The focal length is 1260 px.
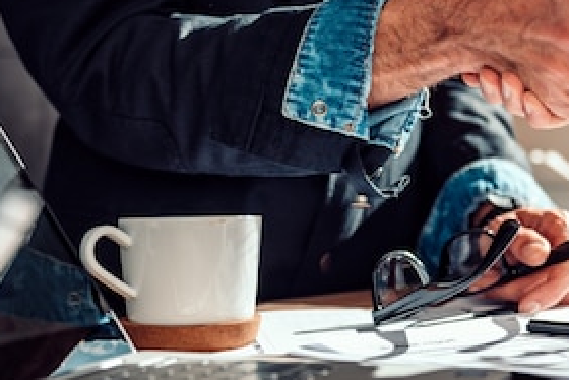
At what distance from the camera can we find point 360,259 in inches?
56.0

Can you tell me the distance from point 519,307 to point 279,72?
28cm

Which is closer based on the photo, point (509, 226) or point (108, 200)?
point (509, 226)

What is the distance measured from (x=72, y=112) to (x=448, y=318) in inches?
17.7

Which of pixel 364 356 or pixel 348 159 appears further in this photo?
pixel 348 159

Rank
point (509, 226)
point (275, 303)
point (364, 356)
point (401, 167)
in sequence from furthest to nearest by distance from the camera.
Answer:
point (401, 167) > point (275, 303) > point (509, 226) > point (364, 356)

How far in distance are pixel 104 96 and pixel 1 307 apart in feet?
1.57

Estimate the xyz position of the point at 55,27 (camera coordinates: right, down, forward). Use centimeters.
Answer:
(-22, -16, 122)

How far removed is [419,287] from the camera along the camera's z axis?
0.99 m

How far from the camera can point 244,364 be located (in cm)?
71

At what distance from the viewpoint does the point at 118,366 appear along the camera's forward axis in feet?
2.36

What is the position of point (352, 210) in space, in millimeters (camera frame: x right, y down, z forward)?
(76, 22, 1394)

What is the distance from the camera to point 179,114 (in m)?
1.10

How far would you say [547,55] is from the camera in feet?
3.41

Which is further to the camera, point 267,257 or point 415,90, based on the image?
point 267,257

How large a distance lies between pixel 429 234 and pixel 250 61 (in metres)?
0.35

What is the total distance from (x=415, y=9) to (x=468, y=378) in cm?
45

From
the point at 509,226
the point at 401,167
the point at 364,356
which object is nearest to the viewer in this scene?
the point at 364,356

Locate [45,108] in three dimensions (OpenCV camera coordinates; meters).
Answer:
(-0.54, -0.18, 2.85)

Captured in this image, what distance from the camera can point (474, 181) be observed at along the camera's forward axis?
1.27 meters

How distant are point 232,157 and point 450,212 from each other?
279mm

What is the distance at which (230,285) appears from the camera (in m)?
0.88

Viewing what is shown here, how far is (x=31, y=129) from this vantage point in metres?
2.81
